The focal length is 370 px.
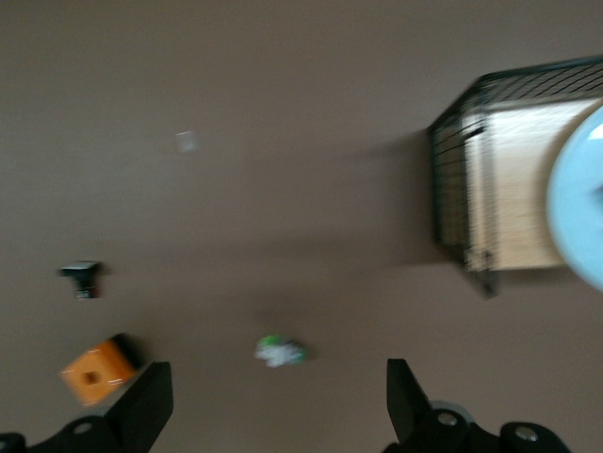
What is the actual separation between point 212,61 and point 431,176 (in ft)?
1.145

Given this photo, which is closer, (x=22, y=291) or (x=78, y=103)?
(x=78, y=103)

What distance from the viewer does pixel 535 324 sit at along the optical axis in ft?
1.617

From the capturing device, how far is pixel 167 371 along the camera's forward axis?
144 millimetres

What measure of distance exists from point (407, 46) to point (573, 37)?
0.632 ft

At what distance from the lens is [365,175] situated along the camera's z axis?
506mm

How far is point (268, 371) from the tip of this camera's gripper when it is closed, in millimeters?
450

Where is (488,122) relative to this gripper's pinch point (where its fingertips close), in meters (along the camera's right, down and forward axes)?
(0.182, -0.163, 0.173)

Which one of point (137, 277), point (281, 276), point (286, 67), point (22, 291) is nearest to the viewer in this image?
point (286, 67)

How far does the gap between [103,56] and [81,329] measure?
0.459 m

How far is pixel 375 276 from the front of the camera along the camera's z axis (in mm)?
525

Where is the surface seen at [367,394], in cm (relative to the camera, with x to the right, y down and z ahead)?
(9.7, 24.9, 55.5)

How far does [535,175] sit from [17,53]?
0.752 m

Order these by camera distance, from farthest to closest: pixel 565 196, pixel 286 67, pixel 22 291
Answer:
1. pixel 22 291
2. pixel 286 67
3. pixel 565 196

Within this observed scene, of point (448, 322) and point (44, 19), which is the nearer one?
point (448, 322)

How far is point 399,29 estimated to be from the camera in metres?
0.470

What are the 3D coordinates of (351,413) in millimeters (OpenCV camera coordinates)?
(74, 284, 565)

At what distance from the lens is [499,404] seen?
0.518 metres

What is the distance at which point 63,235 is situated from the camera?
0.617 meters

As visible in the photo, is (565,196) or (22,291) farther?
(22,291)

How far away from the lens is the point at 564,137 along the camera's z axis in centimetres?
32.3

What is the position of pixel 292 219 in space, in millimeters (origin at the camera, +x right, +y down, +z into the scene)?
(-17, -16, 535)

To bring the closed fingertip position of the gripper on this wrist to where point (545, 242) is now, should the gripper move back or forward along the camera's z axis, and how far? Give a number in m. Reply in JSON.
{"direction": "forward", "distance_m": 0.175}

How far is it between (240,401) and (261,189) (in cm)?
35.1

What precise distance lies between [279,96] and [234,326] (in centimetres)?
35.5

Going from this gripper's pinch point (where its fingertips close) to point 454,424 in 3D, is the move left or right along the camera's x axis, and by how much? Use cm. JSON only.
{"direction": "right", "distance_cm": 5.2}

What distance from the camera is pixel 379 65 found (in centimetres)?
48.1
